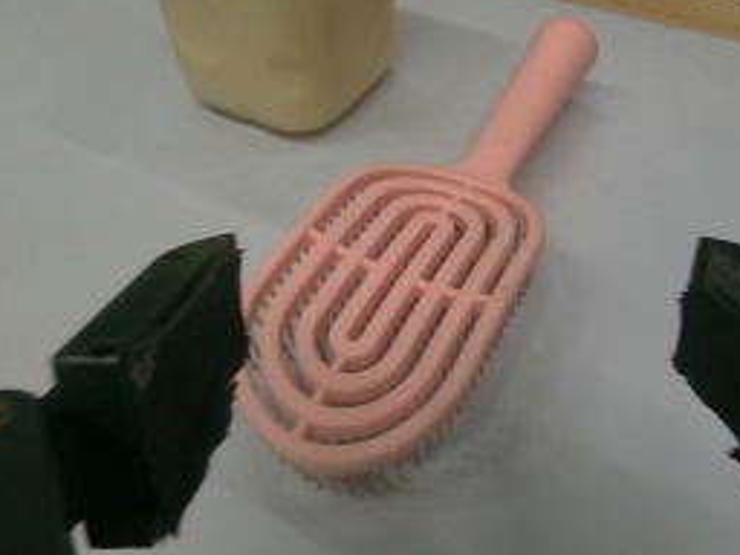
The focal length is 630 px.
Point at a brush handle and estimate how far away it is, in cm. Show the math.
Position in the image: (562, 47)
Edge pixels: (506, 88), (552, 117)
Size in the image = √((552 - 506)² + (117 - 88)²) = 54 px
True size ≈ 2.3 cm
Depth = focal length · true size / size in the image = 630 · 2.3 / 54 = 26.8 cm
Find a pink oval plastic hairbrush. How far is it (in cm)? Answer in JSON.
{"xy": [383, 290], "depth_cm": 18.9}
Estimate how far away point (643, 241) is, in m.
0.239
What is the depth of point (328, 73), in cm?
26.2
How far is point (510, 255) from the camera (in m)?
0.198
